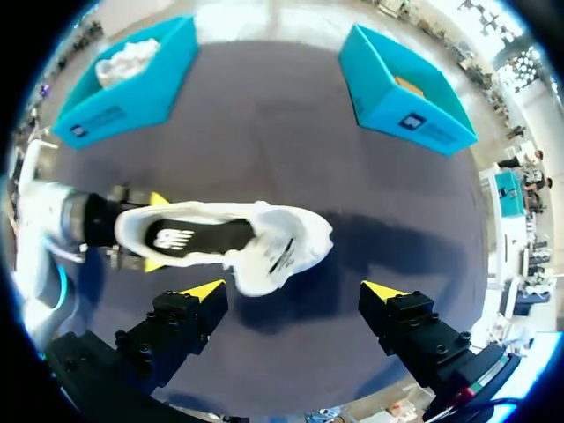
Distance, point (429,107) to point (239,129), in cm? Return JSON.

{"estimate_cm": 38.0}

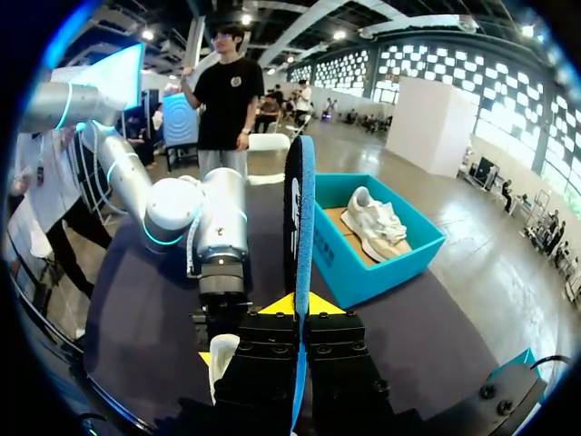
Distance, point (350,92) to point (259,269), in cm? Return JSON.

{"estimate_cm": 792.6}

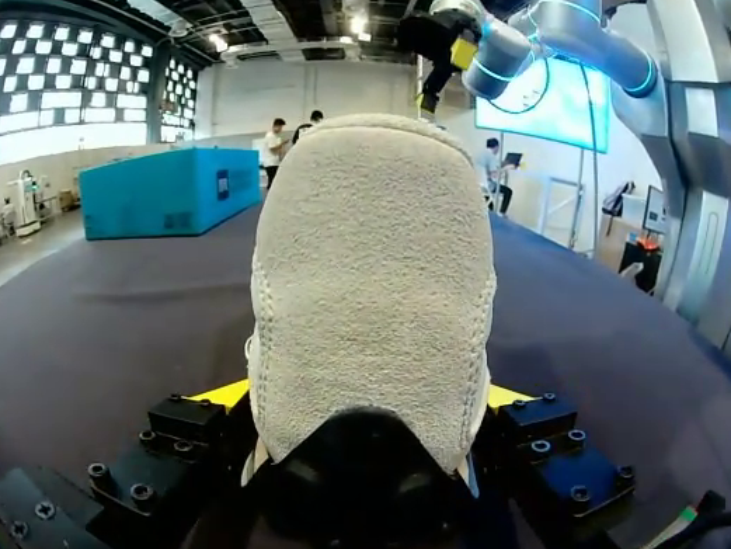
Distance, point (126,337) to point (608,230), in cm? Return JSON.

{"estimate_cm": 334.5}

